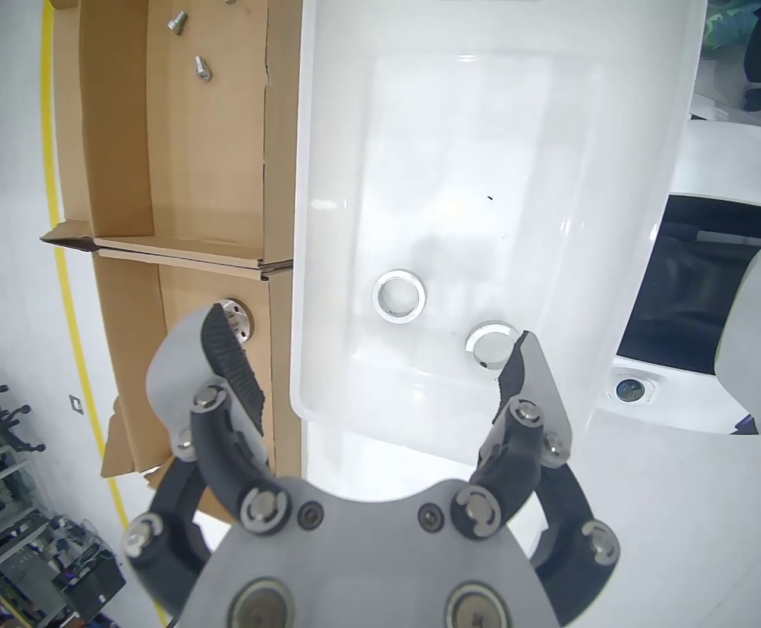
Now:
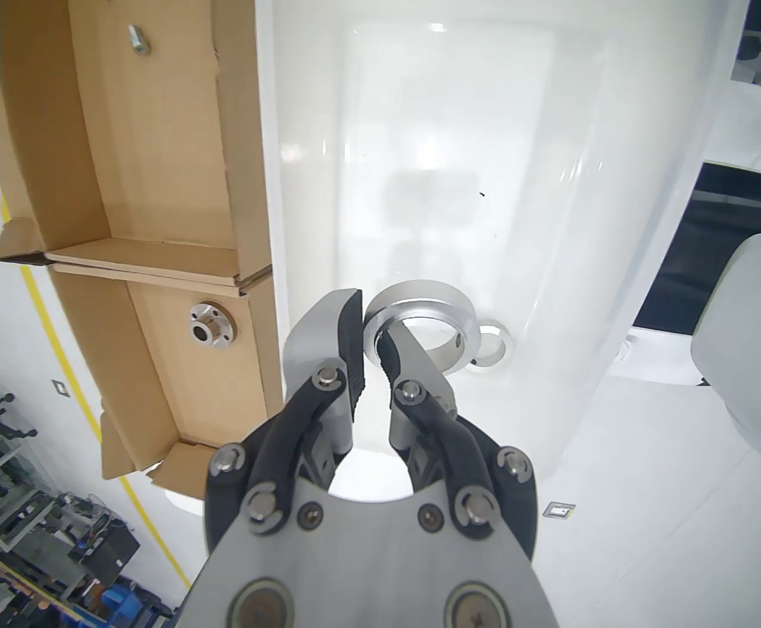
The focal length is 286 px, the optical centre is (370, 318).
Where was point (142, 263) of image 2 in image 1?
[178, 249]
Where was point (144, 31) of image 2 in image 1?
[207, 62]
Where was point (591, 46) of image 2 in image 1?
[584, 69]
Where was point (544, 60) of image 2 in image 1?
[542, 82]
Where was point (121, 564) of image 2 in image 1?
[104, 599]
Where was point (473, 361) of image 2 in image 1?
[483, 364]
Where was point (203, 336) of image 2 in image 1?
hidden
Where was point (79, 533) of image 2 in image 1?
[67, 560]
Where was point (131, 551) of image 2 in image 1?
[115, 588]
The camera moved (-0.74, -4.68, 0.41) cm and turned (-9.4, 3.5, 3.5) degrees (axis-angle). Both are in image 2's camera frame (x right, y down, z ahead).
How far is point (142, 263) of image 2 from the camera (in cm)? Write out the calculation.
Same point in image 1: (178, 249)
Lens distortion: too large to triangulate
Depth by eye ≈ 22.7 cm
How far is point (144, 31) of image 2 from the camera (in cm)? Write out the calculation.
Same point in image 1: (207, 62)
Lens distortion: too large to triangulate
Depth by eye ≈ 20.2 cm
